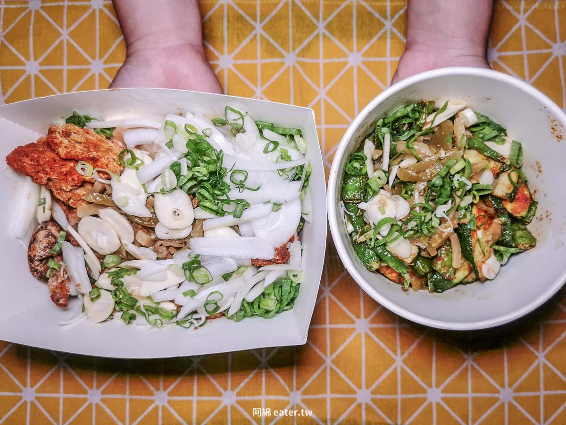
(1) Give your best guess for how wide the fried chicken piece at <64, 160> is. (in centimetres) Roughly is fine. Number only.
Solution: 5
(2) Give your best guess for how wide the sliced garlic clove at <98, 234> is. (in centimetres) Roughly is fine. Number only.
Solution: 2
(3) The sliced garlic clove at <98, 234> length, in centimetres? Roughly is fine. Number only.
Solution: 3
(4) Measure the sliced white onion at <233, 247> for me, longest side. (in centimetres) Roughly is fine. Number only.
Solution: 5
